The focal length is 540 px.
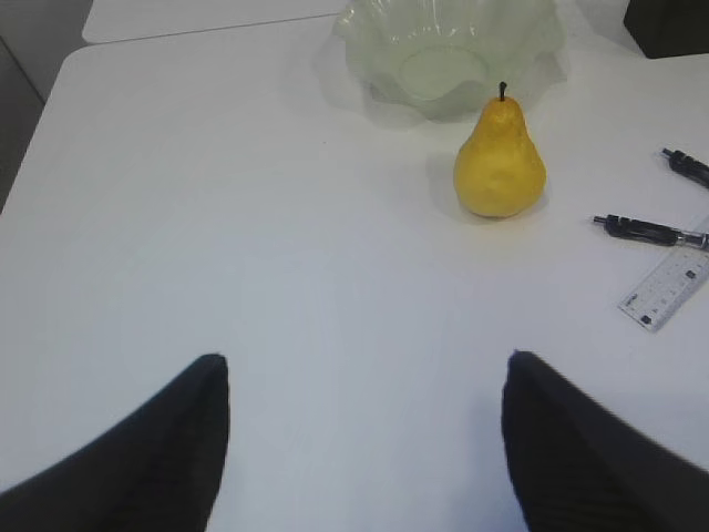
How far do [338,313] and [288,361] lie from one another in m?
0.051

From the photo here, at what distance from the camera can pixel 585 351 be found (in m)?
0.368

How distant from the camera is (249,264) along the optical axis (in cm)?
44.2

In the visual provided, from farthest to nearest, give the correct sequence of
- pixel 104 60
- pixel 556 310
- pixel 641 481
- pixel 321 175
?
1. pixel 104 60
2. pixel 321 175
3. pixel 556 310
4. pixel 641 481

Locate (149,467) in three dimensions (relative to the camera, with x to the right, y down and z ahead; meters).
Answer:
(-0.030, 0.032, 0.080)

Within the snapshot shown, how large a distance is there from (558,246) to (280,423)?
9.66 inches

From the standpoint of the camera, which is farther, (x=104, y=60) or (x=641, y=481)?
(x=104, y=60)

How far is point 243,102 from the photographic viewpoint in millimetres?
574

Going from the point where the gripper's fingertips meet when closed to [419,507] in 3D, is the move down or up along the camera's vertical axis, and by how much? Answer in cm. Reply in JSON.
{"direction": "down", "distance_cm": 11.8}

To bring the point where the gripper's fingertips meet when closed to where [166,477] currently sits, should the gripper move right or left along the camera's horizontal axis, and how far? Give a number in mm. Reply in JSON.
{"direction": "left", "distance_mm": 32}

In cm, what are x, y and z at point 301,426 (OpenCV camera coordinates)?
(-3.4, 11.5, 35.4)

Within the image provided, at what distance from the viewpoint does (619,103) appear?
517mm

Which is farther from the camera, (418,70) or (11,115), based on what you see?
(11,115)

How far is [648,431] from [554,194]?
19.9 centimetres

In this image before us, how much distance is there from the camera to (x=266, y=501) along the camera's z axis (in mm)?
328

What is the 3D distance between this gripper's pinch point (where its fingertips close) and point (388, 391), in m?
0.252

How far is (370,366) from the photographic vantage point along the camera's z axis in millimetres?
376

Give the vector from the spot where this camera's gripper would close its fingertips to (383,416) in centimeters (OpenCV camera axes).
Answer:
(1.7, 7.7, 23.3)

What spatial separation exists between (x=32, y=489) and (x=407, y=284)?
35.4 centimetres

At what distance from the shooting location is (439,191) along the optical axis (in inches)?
18.54

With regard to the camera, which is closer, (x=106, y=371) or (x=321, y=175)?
(x=106, y=371)

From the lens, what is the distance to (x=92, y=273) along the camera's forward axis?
45.1 cm

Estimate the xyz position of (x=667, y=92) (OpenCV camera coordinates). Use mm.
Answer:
(296, -147, 520)

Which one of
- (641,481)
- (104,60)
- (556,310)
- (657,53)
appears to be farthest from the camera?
(104,60)

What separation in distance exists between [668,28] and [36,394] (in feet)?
2.056

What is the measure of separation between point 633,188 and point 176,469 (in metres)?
0.451

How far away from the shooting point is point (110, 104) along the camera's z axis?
0.593 metres
